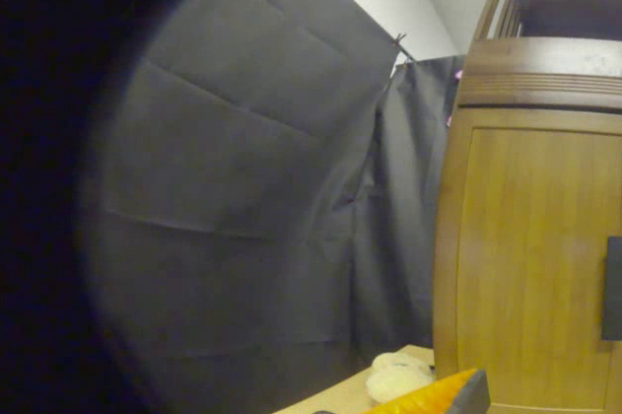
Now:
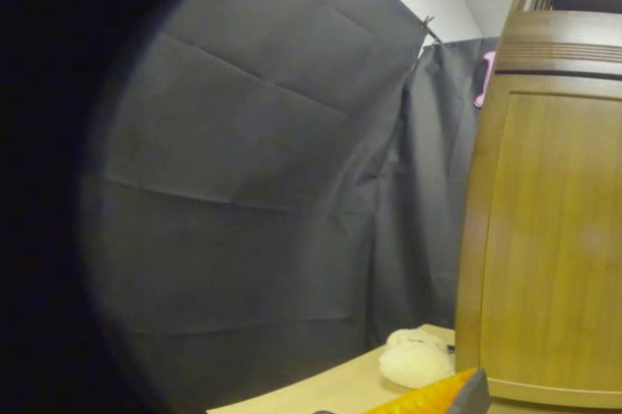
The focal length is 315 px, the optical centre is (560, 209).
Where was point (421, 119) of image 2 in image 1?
[386, 145]
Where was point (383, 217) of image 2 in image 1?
[357, 235]
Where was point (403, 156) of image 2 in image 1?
[378, 179]
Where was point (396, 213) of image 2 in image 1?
[368, 231]
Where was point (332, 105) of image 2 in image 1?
[307, 135]
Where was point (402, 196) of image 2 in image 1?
[372, 215]
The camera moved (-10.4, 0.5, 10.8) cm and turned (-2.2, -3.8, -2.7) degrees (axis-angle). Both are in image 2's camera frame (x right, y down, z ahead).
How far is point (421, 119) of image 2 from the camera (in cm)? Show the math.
Same point in image 1: (386, 145)
Lens distortion: too large to triangulate
Estimated depth ≈ 108.8 cm
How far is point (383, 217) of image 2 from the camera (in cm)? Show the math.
Same point in image 1: (357, 235)
Lens distortion: too large to triangulate
Estimated depth ≈ 109.2 cm
